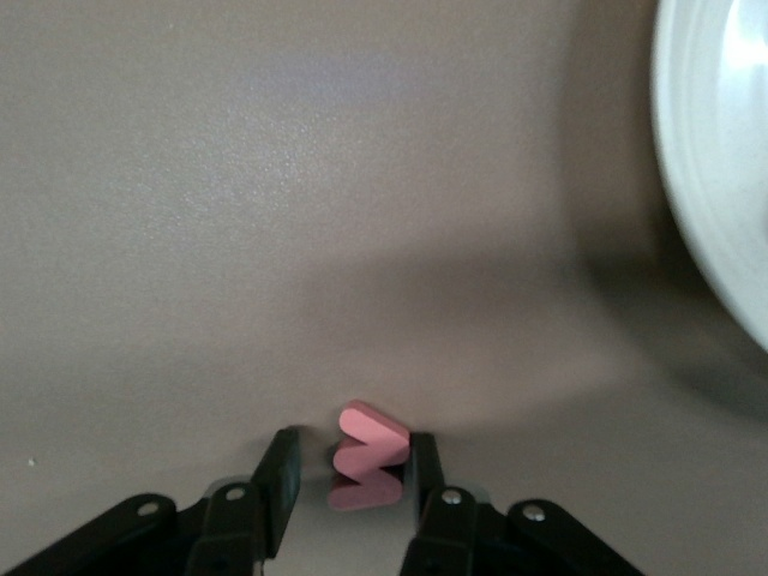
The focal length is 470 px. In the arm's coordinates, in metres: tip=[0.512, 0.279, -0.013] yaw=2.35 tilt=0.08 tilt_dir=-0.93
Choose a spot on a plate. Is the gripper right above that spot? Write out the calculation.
Plate: at (711, 45)
Where the gripper would land: (356, 458)
Error right in the image ≈ 0.098 m
Error up in the image ≈ 0.126 m
Image right, in the arm's axes = (cos(yaw), sin(yaw)) = (cos(2.35), sin(2.35)) = (-0.703, 0.711)
Image up, in the arm's axes = (-sin(yaw), cos(yaw)) = (-0.711, -0.703)
Move = error right × image right + error up × image up = 0.098 × (-0.703, 0.711) + 0.126 × (-0.711, -0.703) = (-0.158, -0.019) m
Target = tip + move = (0.512, 0.279) + (-0.158, -0.019) = (0.354, 0.260) m
Length of the move = √((-0.158)² + (-0.019)²) = 0.159 m
Lined up (within 0.02 m)? 0.159 ≥ 0.02, so no
